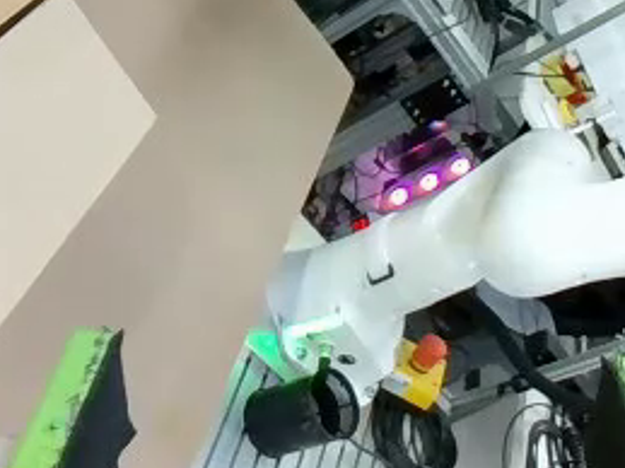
Query: Identify the one closer to the camera: the spot at (x=85, y=428) or the spot at (x=174, y=44). Format: JSON
Result: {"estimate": "spot at (x=85, y=428)"}
Query: Guess how far the spot at (x=380, y=184) is from the lens. [metres] Format: JSON
Result: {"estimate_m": 2.466}
Query: Checking: how far is the spot at (x=592, y=92) from my camera right now? [metres] Format: JSON
Result: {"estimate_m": 2.099}
